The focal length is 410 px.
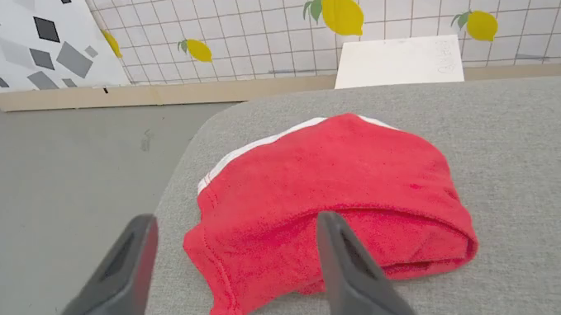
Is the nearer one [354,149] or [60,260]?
[354,149]

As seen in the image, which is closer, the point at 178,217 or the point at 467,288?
the point at 467,288

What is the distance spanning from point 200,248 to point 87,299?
196 millimetres

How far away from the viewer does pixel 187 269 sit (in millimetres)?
298

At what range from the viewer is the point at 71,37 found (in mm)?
1006

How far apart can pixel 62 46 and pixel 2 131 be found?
429 millimetres

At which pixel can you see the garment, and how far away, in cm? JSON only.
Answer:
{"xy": [330, 195], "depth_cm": 24.0}

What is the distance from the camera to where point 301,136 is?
0.292 metres

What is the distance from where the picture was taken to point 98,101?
3.796 feet

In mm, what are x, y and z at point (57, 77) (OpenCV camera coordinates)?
(-643, -238, 1111)

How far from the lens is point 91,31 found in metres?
0.985

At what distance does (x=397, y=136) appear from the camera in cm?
28.3

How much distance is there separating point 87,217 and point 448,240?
83.7 cm

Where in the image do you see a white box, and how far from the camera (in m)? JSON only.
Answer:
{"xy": [399, 61], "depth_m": 0.826}

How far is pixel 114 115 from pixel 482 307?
1112 millimetres

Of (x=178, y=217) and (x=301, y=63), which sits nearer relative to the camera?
(x=178, y=217)

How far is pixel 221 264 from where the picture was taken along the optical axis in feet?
0.858

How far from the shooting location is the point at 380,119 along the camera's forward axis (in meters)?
0.375

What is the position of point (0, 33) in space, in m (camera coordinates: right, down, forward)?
(-0.763, -0.347, 1.033)
